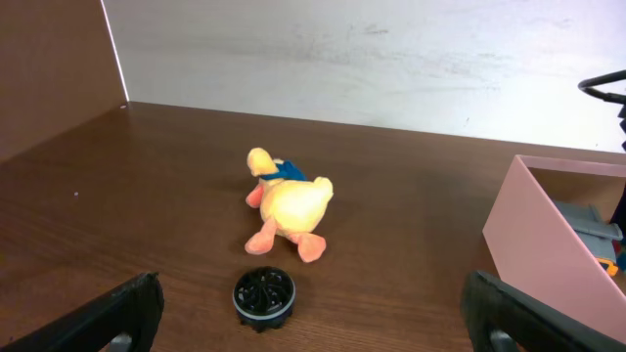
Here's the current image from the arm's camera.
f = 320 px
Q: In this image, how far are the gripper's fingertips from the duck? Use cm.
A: 23 centimeters
